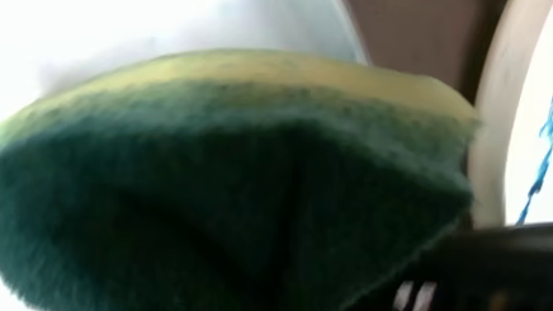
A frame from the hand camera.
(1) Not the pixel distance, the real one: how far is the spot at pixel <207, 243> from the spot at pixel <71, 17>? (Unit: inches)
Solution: 1.8 in
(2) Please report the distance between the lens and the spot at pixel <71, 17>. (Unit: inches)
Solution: 2.8 in
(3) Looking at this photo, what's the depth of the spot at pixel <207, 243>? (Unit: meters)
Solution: 0.074 m
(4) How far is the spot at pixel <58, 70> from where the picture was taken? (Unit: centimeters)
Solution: 7.2 cm
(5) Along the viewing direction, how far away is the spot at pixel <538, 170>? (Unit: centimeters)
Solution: 16.8 cm
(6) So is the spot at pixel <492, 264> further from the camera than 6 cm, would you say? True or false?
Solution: true
